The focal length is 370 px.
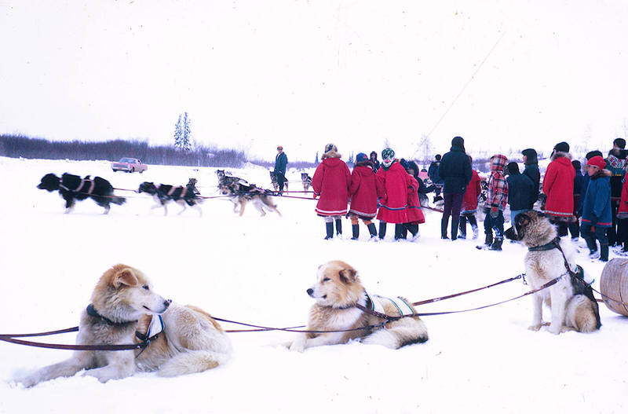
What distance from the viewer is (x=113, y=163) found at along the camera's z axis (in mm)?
30453

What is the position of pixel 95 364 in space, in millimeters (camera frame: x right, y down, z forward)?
(-1478, 1067, 2475)

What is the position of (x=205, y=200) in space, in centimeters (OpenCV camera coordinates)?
(-454, -26, 1528)

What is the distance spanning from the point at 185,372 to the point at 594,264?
692cm

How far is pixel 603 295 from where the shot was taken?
384 centimetres

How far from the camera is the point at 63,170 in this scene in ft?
73.4

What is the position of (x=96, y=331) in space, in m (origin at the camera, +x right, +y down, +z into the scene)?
(-1.47, 0.84, 2.47)

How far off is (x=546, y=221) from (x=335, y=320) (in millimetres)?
2359

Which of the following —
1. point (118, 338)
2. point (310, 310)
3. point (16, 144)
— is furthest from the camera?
point (16, 144)

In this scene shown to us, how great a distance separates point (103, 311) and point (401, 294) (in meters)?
3.71

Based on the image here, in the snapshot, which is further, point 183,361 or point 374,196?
point 374,196

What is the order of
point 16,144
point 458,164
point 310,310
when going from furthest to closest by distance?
point 16,144 > point 458,164 > point 310,310

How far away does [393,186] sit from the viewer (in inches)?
308

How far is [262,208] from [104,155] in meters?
40.8

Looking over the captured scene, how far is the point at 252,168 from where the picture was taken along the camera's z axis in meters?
49.2

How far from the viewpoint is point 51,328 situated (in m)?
3.45

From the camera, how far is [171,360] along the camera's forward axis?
8.33 feet

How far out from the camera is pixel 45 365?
2521 millimetres

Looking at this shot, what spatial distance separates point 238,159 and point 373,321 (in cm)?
5121

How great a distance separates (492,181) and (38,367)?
7.92 m

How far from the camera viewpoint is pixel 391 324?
3.23m

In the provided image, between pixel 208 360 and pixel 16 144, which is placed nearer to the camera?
pixel 208 360
